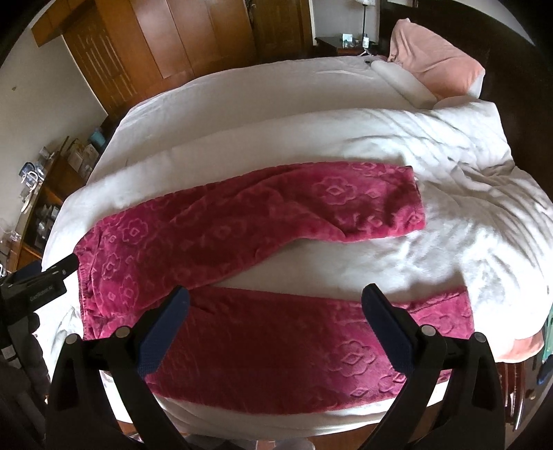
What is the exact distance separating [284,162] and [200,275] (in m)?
0.29

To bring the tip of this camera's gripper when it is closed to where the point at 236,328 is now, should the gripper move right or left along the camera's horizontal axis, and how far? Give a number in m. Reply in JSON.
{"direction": "left", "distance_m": 0.064}

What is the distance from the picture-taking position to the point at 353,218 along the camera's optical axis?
37.0 centimetres

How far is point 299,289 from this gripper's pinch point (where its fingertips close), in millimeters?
227

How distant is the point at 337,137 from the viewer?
1.511 feet

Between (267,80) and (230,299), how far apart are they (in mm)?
1081

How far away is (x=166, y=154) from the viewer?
504 millimetres

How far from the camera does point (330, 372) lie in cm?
27.7

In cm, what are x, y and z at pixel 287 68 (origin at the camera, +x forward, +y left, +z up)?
(101.9, -7.2, 94.2)

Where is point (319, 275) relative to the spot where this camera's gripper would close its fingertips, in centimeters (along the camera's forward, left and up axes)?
(21.8, -7.4, -4.5)

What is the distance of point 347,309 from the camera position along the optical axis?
312 millimetres

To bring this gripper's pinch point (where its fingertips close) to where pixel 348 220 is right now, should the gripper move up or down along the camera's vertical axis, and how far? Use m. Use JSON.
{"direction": "up", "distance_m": 0.048}

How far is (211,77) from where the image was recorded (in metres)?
1.09

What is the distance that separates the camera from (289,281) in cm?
35.0

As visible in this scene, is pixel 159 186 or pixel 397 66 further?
pixel 397 66

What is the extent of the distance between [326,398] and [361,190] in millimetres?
392

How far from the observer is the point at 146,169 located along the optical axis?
0.49m

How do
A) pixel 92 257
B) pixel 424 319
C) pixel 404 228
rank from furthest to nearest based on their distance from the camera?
pixel 92 257, pixel 404 228, pixel 424 319

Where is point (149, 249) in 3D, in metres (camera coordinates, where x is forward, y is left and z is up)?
(0.382, 0.257, -0.048)

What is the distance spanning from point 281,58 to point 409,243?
3.10 meters

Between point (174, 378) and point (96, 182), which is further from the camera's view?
point (96, 182)

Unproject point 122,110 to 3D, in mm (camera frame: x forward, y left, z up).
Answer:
(2325, 2377, 1794)

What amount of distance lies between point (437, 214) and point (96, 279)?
2.568ft

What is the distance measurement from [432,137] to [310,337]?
23.21 inches

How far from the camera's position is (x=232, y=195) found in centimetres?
41.0

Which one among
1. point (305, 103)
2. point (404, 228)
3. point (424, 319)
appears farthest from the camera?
point (305, 103)

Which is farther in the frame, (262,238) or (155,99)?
(155,99)
